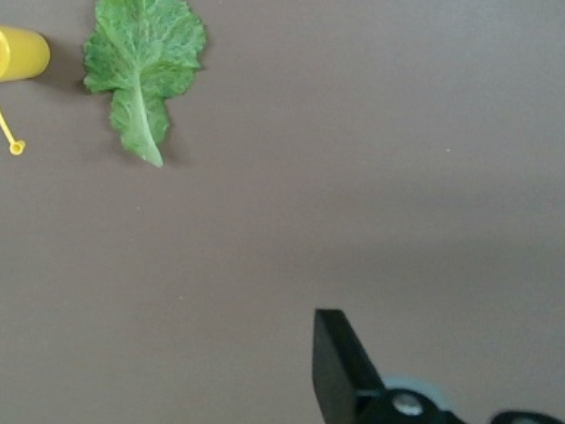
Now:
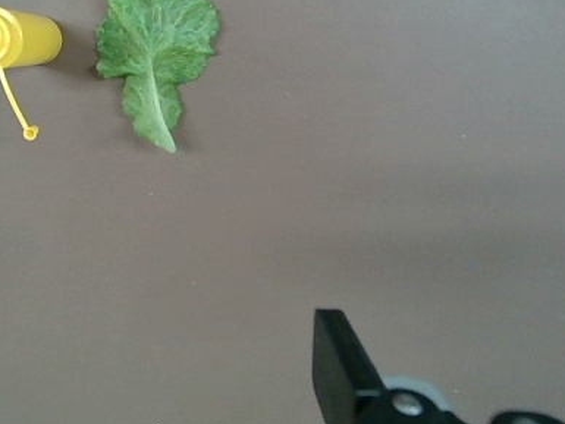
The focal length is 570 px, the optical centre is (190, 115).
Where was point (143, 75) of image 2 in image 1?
[130, 89]
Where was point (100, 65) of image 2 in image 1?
[88, 79]
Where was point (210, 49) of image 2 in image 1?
[197, 63]
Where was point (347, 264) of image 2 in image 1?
[334, 278]
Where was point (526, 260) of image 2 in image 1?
[511, 273]
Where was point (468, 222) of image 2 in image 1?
[454, 235]
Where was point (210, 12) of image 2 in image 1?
[197, 27]
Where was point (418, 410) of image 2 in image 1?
on the gripper
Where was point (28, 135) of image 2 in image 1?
[15, 150]
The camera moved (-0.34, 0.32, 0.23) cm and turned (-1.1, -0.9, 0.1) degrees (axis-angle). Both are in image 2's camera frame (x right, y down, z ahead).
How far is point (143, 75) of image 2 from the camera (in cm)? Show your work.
In image 1: (130, 89)
Lens distortion: small
Without the rotation = (130, 89) rotated by (1.1, 0.9, -0.1) degrees = (139, 78)
Shift in x = 139 - 143 = -4 px, too small to triangulate
Estimated depth ~ 54.7 cm
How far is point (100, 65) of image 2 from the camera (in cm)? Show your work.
In image 1: (88, 79)
Lens distortion: small
Without the rotation = (88, 79) rotated by (1.1, 0.9, -0.1) degrees = (97, 68)
Shift in x = 97 - 100 = -3 px, too small to triangulate
Estimated depth ~ 55.6 cm
